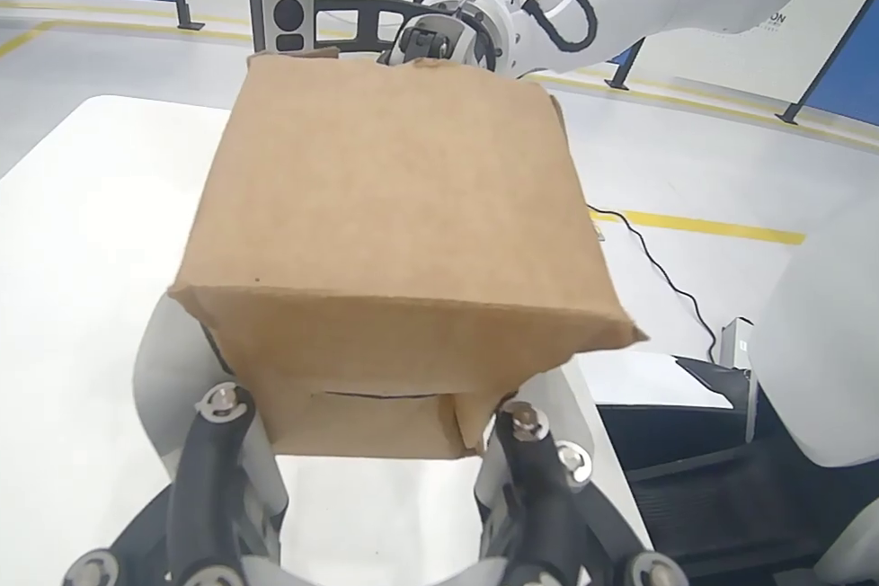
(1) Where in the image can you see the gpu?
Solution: I'd need a view that shows the gpu, and this one doesn't.
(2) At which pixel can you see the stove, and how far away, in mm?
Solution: I can't see the stove here.
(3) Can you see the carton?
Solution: yes
